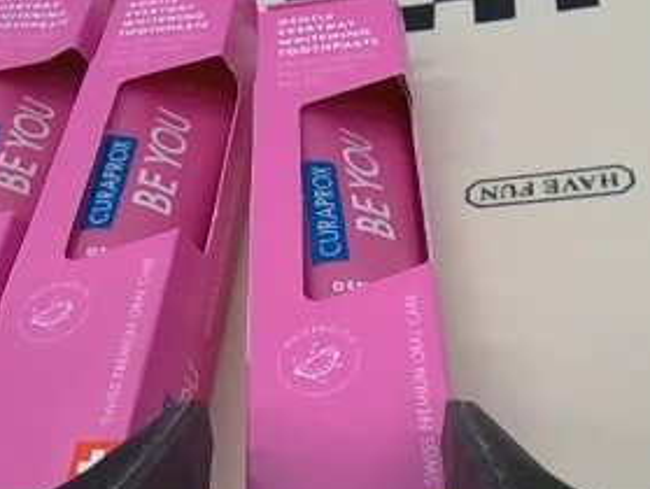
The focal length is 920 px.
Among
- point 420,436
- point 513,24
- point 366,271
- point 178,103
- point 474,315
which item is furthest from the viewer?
point 513,24

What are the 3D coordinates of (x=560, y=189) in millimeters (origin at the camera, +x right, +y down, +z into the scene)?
(59, -14, 228)

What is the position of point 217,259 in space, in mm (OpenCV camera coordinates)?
(-25, 4, 217)

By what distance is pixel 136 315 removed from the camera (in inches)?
7.21

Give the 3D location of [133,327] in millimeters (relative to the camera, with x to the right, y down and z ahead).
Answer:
(-38, 17, 181)

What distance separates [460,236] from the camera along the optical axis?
22.5cm

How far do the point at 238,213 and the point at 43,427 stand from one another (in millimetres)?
84

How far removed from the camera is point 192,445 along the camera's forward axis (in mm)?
136

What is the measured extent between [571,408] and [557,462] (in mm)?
13

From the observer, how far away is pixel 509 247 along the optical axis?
0.219m

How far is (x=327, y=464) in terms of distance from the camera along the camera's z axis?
15.3 cm

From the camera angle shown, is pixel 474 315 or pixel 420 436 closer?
pixel 420 436

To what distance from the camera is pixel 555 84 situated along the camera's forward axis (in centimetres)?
25.2

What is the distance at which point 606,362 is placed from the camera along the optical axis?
0.192m

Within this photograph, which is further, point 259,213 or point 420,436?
point 259,213

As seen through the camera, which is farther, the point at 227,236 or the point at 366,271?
the point at 227,236

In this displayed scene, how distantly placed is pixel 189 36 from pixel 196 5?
1.4 centimetres

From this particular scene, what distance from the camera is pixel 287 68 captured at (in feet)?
0.754

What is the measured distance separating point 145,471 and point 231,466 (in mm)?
85

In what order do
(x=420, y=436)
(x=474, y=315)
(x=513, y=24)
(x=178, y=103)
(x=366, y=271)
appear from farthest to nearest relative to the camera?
(x=513, y=24), (x=178, y=103), (x=474, y=315), (x=366, y=271), (x=420, y=436)

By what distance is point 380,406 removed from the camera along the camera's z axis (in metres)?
0.159

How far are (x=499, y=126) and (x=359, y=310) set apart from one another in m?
0.093

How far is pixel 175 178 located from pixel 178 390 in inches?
2.34
